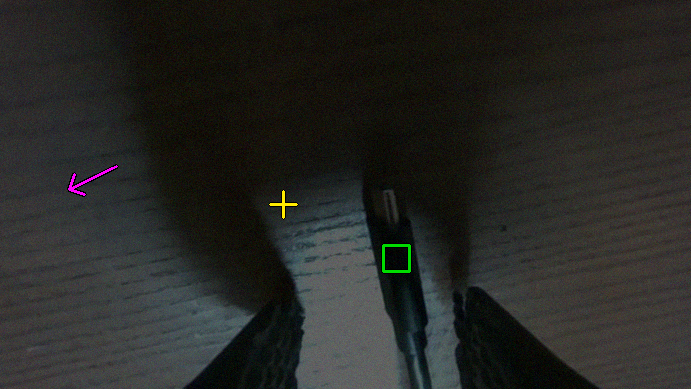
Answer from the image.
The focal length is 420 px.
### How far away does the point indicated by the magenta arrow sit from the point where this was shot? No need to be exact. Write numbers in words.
Eight centimetres.

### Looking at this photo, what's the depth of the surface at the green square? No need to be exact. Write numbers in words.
Nine centimetres.

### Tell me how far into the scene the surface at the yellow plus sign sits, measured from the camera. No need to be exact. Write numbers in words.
Nine centimetres.

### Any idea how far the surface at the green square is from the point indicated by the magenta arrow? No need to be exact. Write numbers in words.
Six centimetres.

